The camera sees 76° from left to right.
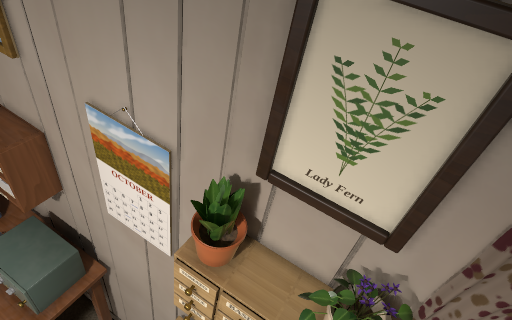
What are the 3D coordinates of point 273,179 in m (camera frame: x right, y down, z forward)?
(0.034, 0.038, 0.643)

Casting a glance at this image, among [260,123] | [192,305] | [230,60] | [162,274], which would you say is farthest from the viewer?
[162,274]

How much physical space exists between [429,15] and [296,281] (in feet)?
1.957

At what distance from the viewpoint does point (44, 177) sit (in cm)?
125.2

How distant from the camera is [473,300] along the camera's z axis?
52.2 cm

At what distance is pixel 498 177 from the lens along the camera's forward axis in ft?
1.472

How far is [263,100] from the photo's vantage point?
1.931ft

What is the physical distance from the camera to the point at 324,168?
0.581m

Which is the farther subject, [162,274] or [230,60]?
[162,274]

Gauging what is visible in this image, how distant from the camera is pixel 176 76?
672 mm

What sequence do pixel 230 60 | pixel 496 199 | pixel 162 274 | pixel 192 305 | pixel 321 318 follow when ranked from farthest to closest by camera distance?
pixel 162 274 > pixel 192 305 > pixel 321 318 > pixel 230 60 > pixel 496 199

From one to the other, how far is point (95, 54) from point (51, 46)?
7.06 inches

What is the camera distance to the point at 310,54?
0.484 meters

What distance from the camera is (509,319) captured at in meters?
0.510

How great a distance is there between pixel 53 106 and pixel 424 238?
107.3 centimetres

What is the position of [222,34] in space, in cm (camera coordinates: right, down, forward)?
(-5.7, -21.5, 56.1)

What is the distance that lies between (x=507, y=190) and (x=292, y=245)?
43.5 centimetres

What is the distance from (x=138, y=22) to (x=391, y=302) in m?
0.770

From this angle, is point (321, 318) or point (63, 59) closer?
point (321, 318)

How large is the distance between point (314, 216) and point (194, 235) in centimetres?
25.3

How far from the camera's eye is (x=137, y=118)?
821mm

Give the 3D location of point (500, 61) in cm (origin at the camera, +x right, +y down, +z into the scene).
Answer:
(27.6, -11.1, 37.1)

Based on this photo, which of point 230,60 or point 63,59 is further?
point 63,59
